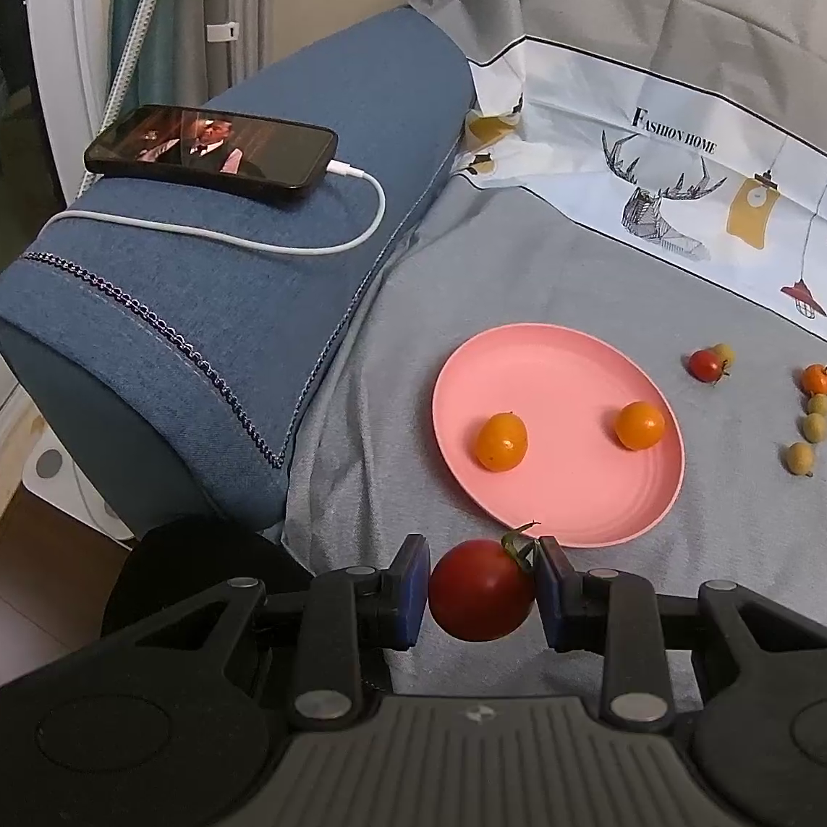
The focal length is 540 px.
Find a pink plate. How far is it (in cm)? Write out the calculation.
Position in the image: (571, 483)
Endpoints: (434, 388), (683, 480)
Apparent size = sqrt((683 - 434)^2 + (480 - 388)^2) = 265 px
Physical size ≈ 19.9 cm
Distance = focal length * physical size / apparent size = 540 * 19.9 / 265 = 40.6 cm
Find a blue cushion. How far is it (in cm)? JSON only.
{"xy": [208, 311], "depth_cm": 23.7}
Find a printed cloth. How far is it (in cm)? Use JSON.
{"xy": [751, 195], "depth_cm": 64.5}
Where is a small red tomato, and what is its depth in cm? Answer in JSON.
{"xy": [705, 366], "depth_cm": 48.6}
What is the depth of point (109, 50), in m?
0.55
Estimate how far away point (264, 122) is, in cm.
29.3
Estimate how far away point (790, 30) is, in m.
0.48
